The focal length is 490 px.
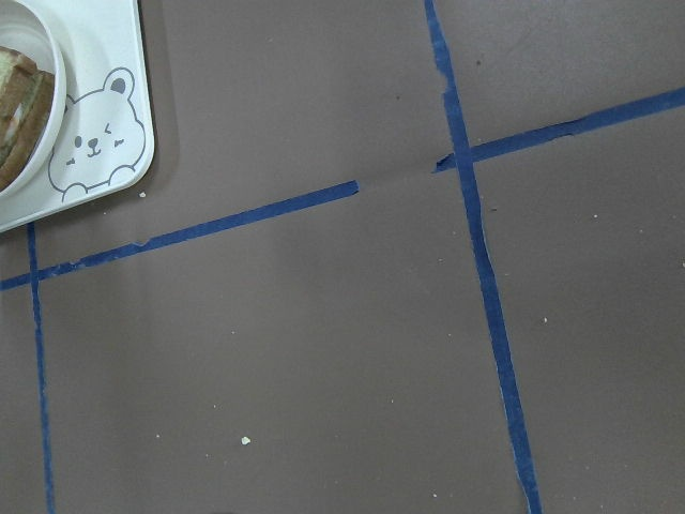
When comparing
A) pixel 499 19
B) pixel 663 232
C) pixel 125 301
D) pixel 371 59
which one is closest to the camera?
pixel 663 232

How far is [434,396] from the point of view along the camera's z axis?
313 mm

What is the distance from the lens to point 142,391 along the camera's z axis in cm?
40.0

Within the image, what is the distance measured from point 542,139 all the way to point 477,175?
0.139ft

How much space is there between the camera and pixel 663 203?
274mm

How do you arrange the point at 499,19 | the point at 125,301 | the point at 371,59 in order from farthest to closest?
1. the point at 125,301
2. the point at 371,59
3. the point at 499,19

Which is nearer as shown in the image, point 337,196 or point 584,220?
point 584,220

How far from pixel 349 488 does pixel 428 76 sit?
280mm

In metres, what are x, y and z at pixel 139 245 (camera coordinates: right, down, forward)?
(-0.170, -0.008, 0.413)

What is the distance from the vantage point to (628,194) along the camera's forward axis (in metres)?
0.281

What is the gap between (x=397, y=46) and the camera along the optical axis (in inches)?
13.39

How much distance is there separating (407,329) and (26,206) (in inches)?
14.86

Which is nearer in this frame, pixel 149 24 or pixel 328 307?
pixel 328 307

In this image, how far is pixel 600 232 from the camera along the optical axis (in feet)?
0.933

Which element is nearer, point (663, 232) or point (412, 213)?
point (663, 232)

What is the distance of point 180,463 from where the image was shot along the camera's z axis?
381 mm

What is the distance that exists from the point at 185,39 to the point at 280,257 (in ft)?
0.678

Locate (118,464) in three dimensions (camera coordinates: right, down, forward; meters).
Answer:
(-0.184, 0.171, 0.403)

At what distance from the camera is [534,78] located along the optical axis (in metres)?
0.304

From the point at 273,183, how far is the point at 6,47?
290 millimetres

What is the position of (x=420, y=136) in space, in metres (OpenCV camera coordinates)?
(0.051, -0.079, 0.329)

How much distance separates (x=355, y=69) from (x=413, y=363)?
0.681ft

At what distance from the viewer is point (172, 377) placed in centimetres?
39.0
